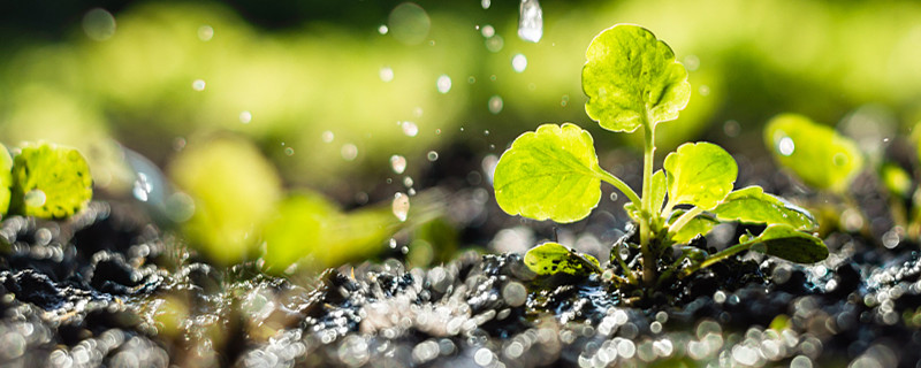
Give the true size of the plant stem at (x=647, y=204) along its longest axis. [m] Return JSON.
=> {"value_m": 0.033}
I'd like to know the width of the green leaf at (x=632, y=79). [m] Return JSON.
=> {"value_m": 0.021}
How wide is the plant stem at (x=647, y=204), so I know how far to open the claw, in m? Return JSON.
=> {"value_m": 0.002}
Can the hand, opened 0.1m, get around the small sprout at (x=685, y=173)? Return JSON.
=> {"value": true}
